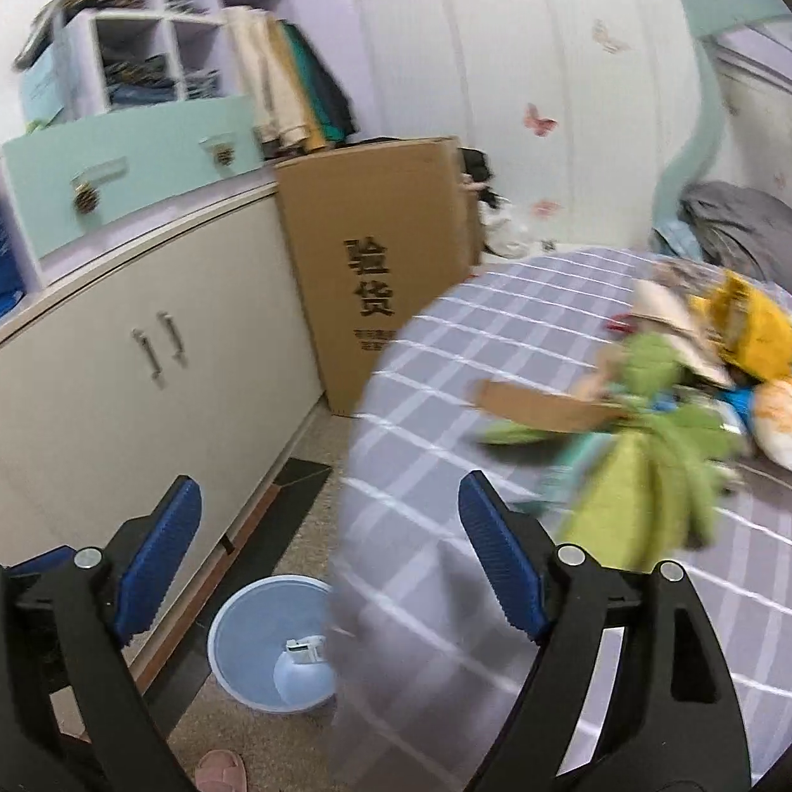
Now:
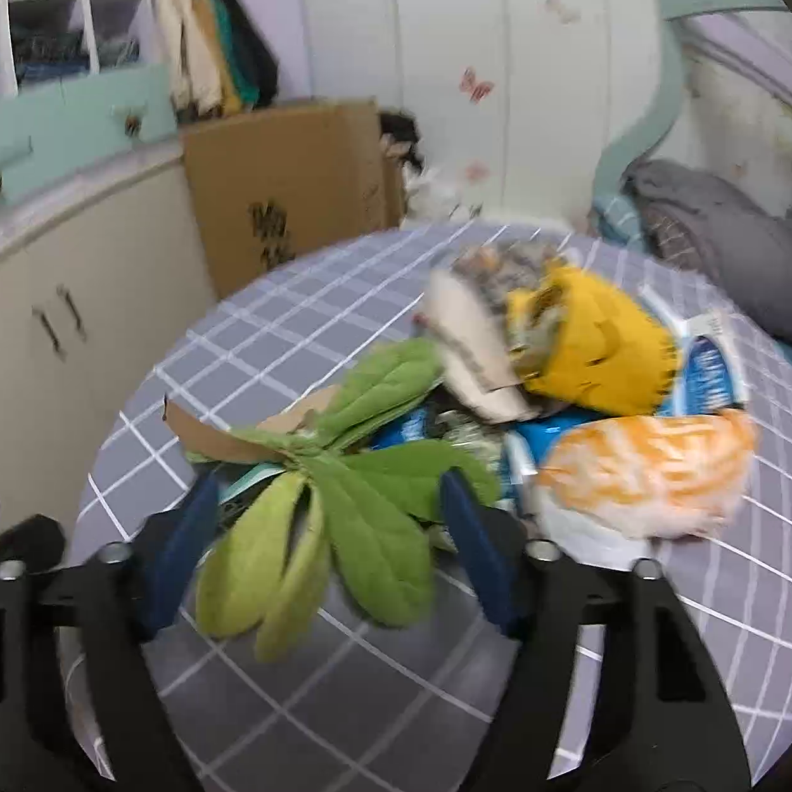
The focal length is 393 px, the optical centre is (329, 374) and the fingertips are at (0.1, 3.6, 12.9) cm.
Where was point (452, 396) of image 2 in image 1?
[690, 371]
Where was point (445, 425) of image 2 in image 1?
[679, 397]
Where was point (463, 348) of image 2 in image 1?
[687, 335]
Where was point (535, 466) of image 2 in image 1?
[742, 420]
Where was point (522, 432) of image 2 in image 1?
[726, 399]
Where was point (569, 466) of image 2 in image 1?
[776, 405]
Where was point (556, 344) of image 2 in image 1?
[744, 326]
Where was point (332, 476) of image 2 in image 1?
[668, 429]
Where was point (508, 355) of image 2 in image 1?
[709, 340]
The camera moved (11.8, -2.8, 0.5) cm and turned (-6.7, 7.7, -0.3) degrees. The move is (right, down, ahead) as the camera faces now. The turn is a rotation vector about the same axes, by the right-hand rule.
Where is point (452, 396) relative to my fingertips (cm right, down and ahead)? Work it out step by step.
Match in image 1: (690, 371)
Lens distortion: too large to triangulate
Estimated depth ≈ 16.9 cm
Right of the camera ≈ 5.5 cm
Down from the camera ≈ 1.0 cm
From the fingertips = (right, down, depth) - fingertips = (5.5, 1.0, 16.9) - (0.1, 3.6, 12.9) = (5.4, -2.6, 4.0) cm
Between the fingers? no
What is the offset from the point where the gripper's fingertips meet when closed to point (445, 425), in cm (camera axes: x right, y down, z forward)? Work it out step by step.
Match in image 1: (679, 397)
Lens distortion: too large to triangulate
Estimated depth ≈ 16.3 cm
Right of the camera ≈ 5.0 cm
Down from the camera ≈ 2.2 cm
From the fingertips = (right, down, depth) - fingertips = (5.0, 2.2, 16.3) - (0.1, 3.6, 12.9) = (4.9, -1.4, 3.4) cm
Between the fingers? no
